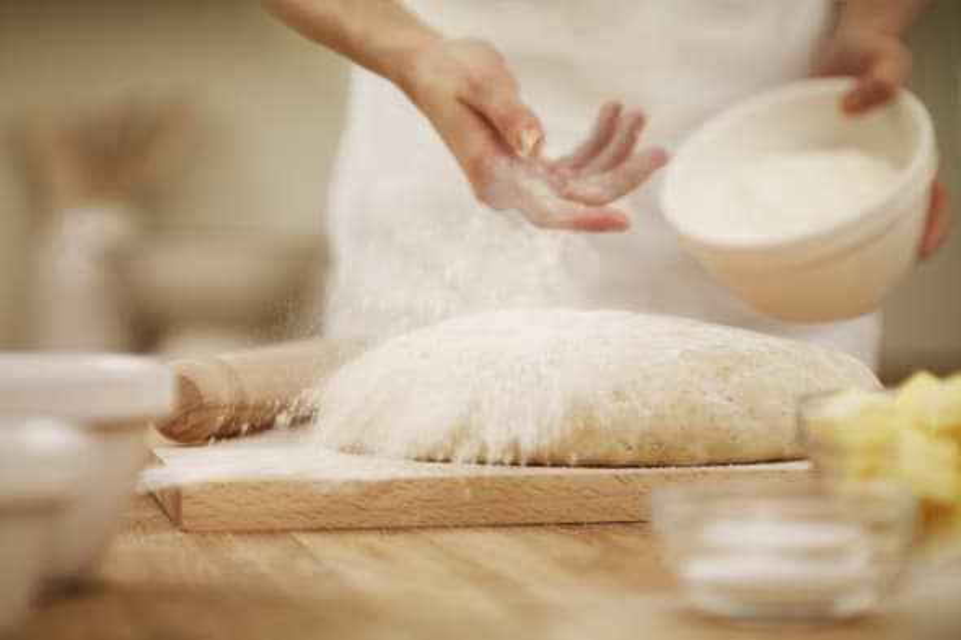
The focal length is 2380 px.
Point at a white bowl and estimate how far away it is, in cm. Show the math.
Location: (828, 251)
Opposite edges: (668, 222), (929, 183)
Span in pixels = sqrt((929 - 668)**2 + (222 - 183)**2) = 264 px
Real span ~ 17.7 cm
Distance = focal length * real span / span in pixels = 2380 * 17.7 / 264 = 159.6 cm
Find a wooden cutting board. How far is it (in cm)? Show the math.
Location: (396, 490)
Opposite edges: (142, 481), (807, 476)
Span in pixels = sqrt((807 - 142)**2 + (481 - 476)**2) = 665 px
Real span ~ 35.3 cm
Distance = focal length * real span / span in pixels = 2380 * 35.3 / 665 = 126.3 cm
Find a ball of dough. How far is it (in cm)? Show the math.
Location: (579, 393)
Opposite edges: (315, 398), (877, 383)
Span in pixels = sqrt((877 - 315)**2 + (398 - 383)**2) = 562 px
Real span ~ 32.2 cm
Distance = focal length * real span / span in pixels = 2380 * 32.2 / 562 = 136.4 cm
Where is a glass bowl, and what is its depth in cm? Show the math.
Location: (782, 546)
Opposite edges: (662, 543), (906, 549)
Span in pixels = sqrt((906 - 662)**2 + (549 - 543)**2) = 244 px
Real span ~ 10.1 cm
Distance = focal length * real span / span in pixels = 2380 * 10.1 / 244 = 98.5 cm
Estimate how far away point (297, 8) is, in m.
1.692
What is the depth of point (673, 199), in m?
1.690
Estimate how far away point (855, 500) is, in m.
0.982
